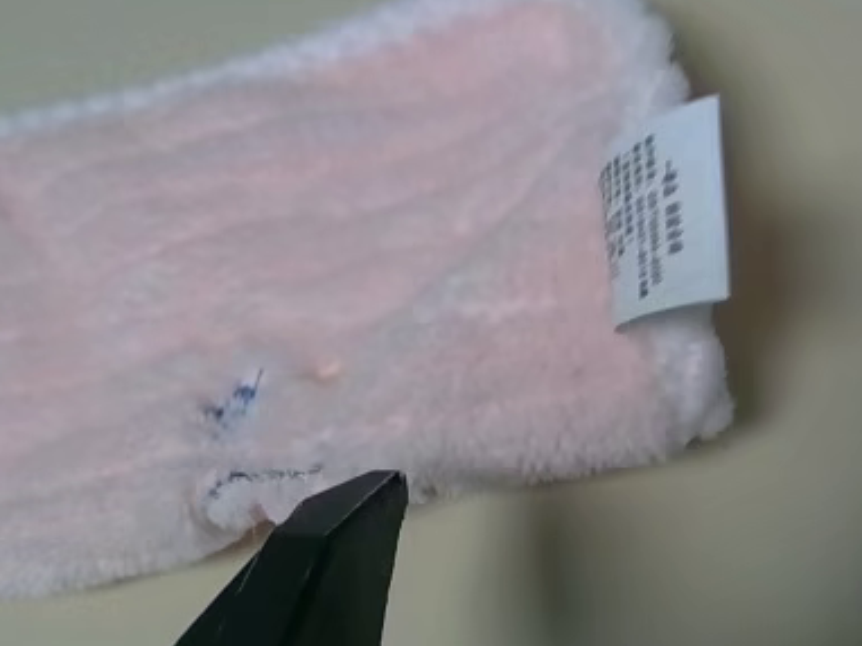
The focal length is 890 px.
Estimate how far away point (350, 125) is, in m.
0.18
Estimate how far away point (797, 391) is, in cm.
14.4
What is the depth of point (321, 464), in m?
0.16
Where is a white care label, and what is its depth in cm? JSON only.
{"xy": [662, 211], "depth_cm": 13.4}
